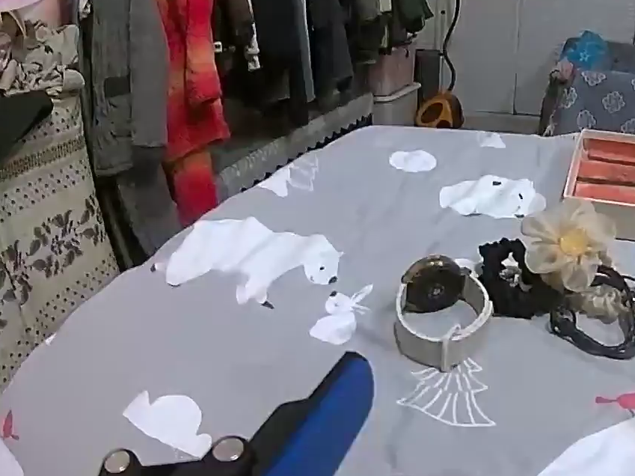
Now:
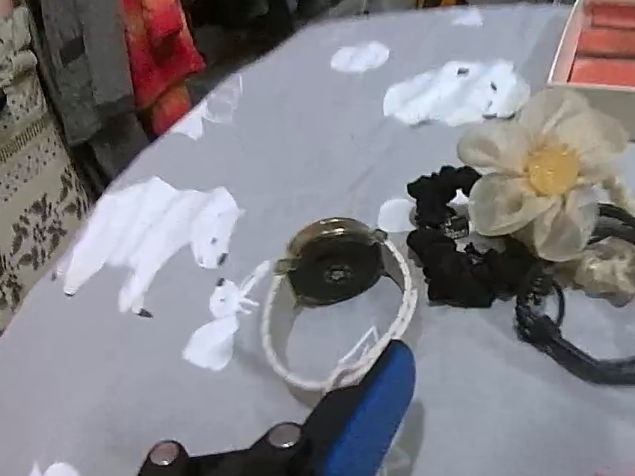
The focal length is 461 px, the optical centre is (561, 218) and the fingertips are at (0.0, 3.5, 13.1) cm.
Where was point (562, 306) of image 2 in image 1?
[575, 319]
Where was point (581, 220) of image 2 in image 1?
[588, 271]
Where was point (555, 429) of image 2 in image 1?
[574, 375]
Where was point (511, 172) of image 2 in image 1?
[550, 241]
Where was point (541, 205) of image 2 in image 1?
[566, 259]
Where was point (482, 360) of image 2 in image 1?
[530, 342]
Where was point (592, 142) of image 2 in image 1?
[596, 230]
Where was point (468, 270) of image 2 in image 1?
[517, 297]
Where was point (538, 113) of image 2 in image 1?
[564, 210]
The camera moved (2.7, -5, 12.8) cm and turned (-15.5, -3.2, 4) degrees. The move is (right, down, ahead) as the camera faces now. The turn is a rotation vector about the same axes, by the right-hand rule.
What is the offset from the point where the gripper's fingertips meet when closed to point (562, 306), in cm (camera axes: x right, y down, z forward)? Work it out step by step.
Match in image 1: (575, 319)
Lens distortion: small
Without the rotation = (575, 319) rotated by (15.5, 3.2, -4) degrees = (603, 191)
Shift in y = 191 - 306 = -115 px
Pixels from centre = 191 - 218 = -27 px
Depth = (focal length × move down - pixels from centre × move ahead) / shift = (461 × (-5) - (-27) × 12.8) / (-115) = (-2305 - (-345.6)) / (-115) = -1959.4 / (-115) = 17.0 cm
Right of the camera = (x - centre x) × depth / focal length = (562 - 561) × 17.0 / 461 = 0.0 cm
Down from the camera = (y - centre y) × depth / focal length = (306 - 218) × 17.0 / 461 = 3.2 cm
From the fingertips = (right, down, depth) - fingertips = (0.0, 3.2, 17.0) - (0.0, 3.5, 13.1) = (0.0, -0.3, 3.9) cm
Between the fingers? no
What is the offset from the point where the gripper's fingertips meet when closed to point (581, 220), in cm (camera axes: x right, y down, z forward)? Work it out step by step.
Match in image 1: (588, 271)
Lens distortion: small
Without the rotation = (588, 271) rotated by (15.5, 3.2, -4) degrees = (614, 143)
Shift in y = 143 - 220 = -77 px
Pixels from centre = 143 - 218 = -75 px
Depth = (focal length × move down - pixels from centre × move ahead) / shift = (461 × (-5) - (-75) × 12.8) / (-77) = (-2305 - (-960)) / (-77) = -1345 / (-77) = 17.5 cm
Right of the camera = (x - centre x) × depth / focal length = (581 - 561) × 17.5 / 461 = 0.8 cm
Down from the camera = (y - centre y) × depth / focal length = (220 - 218) × 17.5 / 461 = 0.1 cm
From the fingertips = (right, down, depth) - fingertips = (0.8, 0.1, 17.5) - (0.0, 3.5, 13.1) = (0.8, -3.4, 4.4) cm
Between the fingers? no
